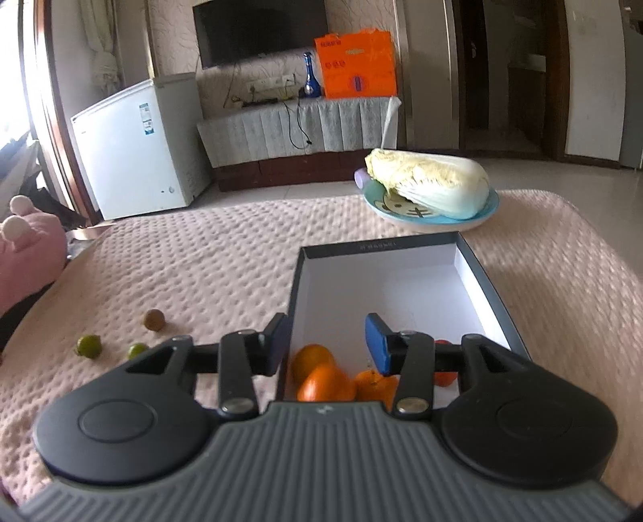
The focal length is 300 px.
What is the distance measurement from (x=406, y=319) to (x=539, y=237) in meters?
0.242

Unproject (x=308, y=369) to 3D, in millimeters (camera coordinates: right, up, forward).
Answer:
(-13, -87, 201)

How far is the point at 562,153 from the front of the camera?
180.4 centimetres

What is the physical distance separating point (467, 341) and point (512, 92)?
11.612ft

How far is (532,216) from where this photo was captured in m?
0.379

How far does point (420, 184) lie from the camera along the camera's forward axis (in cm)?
38.6

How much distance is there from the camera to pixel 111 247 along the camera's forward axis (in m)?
0.462

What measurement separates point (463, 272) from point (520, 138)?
9.710 feet

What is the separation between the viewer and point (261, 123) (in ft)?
5.266

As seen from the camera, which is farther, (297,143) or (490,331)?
(297,143)

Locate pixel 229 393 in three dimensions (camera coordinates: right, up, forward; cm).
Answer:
(-2.2, -3.4, 6.0)

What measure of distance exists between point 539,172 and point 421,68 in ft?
3.775

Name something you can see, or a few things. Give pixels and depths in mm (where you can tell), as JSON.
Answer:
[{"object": "blue plate", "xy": [488, 211], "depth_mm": 354}, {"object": "red fruit", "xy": [445, 378]}, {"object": "grey box", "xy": [493, 297], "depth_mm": 219}, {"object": "cabbage", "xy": [429, 184], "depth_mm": 373}]

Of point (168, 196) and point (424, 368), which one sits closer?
point (424, 368)

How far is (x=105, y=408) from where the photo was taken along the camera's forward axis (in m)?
0.044

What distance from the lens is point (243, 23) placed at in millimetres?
1524

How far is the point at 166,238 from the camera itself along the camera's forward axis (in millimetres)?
460

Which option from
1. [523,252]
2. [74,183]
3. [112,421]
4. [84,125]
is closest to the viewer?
[112,421]
